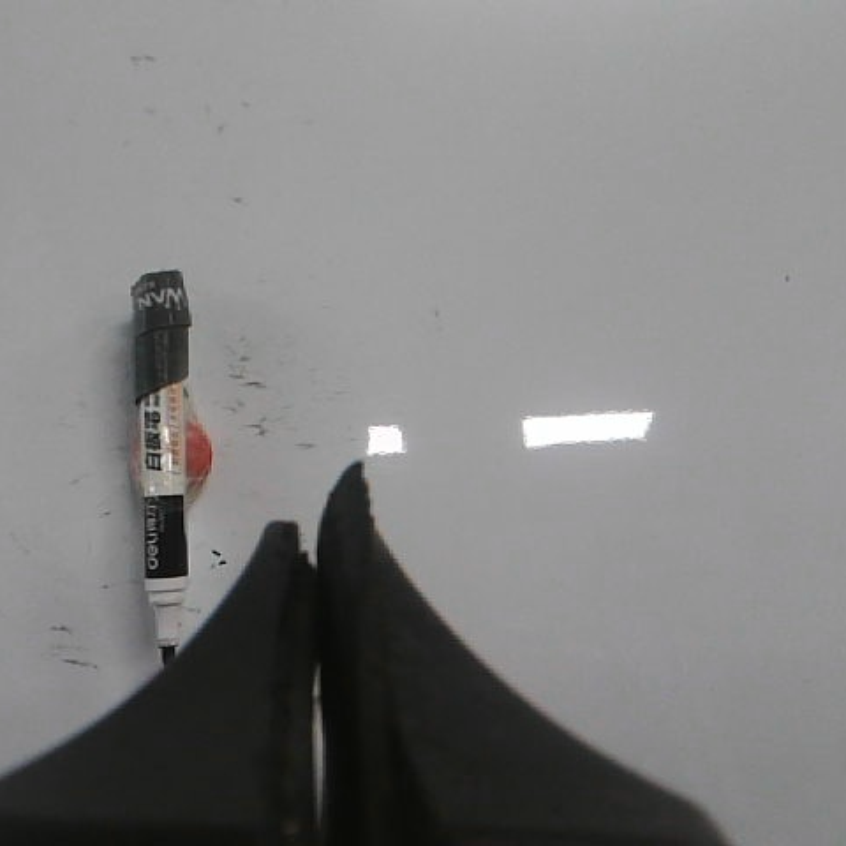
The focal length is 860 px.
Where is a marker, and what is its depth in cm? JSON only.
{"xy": [159, 365], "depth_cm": 30.5}
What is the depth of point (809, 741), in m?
0.318
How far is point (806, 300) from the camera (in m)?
0.346
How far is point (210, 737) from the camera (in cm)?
6.7
